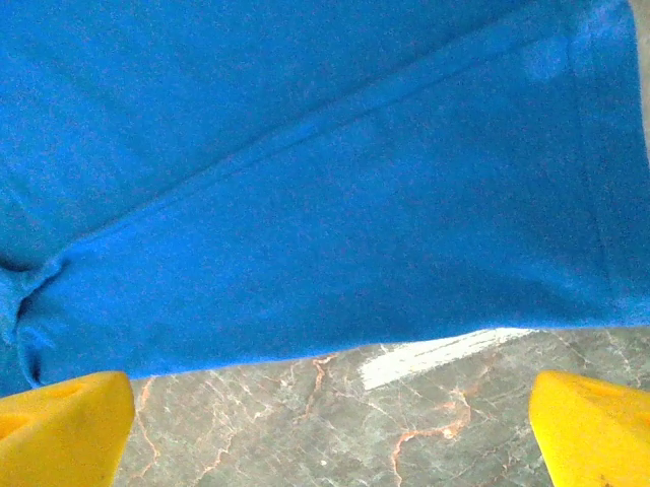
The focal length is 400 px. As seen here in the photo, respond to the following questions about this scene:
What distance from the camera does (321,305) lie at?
218 millimetres

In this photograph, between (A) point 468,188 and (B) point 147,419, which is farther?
(B) point 147,419

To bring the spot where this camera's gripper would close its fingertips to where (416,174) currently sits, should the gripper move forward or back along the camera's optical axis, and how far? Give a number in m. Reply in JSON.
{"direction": "forward", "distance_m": 0.081}

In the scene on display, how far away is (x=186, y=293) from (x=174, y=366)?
0.224ft

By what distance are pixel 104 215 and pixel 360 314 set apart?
7.71 inches

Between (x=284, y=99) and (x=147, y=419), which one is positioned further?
(x=147, y=419)

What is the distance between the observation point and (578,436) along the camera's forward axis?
0.08 meters

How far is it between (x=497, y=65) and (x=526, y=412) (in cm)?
16.1

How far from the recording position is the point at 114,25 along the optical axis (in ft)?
0.73

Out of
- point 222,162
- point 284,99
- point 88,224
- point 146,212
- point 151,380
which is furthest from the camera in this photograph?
point 151,380

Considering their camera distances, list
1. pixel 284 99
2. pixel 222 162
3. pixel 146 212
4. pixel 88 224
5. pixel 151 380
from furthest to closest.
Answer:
1. pixel 151 380
2. pixel 88 224
3. pixel 146 212
4. pixel 222 162
5. pixel 284 99

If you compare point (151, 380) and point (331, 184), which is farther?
point (151, 380)

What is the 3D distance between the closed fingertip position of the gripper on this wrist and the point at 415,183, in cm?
10.9

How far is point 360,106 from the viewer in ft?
0.58

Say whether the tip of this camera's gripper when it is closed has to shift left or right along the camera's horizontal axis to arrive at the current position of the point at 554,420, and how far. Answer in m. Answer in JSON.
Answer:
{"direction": "right", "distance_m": 0.048}

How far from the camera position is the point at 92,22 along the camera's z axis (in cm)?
22.8

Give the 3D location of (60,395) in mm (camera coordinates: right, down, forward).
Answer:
(-54, 31, 78)

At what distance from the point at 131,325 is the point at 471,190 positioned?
264mm

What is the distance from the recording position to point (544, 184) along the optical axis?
15.3cm

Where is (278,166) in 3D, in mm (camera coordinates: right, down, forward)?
(-26, -38, 204)

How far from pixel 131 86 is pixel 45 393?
0.20m

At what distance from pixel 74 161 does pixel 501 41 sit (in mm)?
273

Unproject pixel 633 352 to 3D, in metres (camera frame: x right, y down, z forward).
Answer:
(0.127, 0.047, 0.165)

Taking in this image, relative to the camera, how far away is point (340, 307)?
213mm

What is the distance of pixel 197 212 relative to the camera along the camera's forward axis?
0.777 ft

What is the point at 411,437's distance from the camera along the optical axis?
229 millimetres

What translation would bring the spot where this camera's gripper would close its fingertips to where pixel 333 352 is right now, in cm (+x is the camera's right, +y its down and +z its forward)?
(0.2, 2.9, 13.2)
